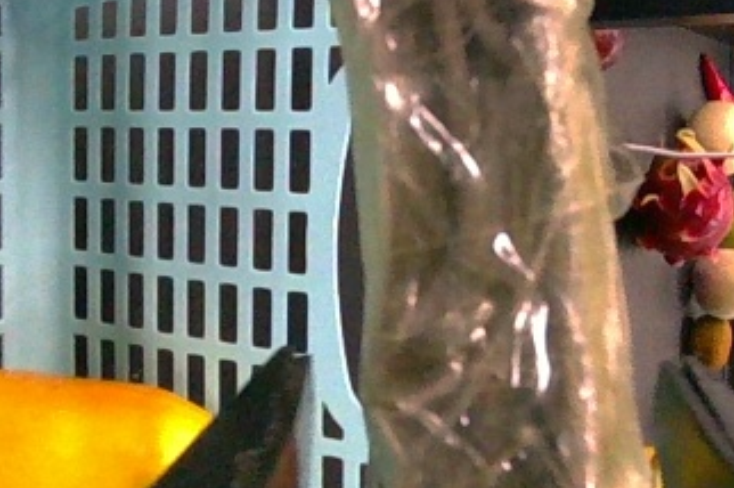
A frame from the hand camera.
### how far is the yellow-orange mango in front of gripper along the direction its pointing
(Unit: centimeters) Roughly is fine. Tell me briefly.
About 14 centimetres along the axis.

### how much to move the arm left or right and up or down so it lines up with the yellow-orange mango
(Unit: centimeters) Roughly is fine. Answer in a sentence.
Correction is 13 centimetres left and 15 centimetres down.

